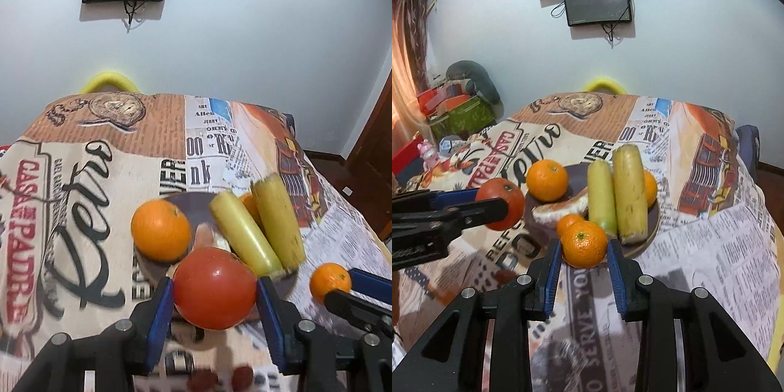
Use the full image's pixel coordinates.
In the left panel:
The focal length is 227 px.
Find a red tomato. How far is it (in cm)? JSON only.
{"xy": [215, 287], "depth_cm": 10.7}
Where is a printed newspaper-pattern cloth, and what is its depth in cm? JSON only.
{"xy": [76, 193], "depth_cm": 24.4}
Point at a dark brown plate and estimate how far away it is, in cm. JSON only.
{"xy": [192, 208], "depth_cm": 29.8}
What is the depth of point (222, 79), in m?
1.124
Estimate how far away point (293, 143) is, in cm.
51.9
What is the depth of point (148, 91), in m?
1.042
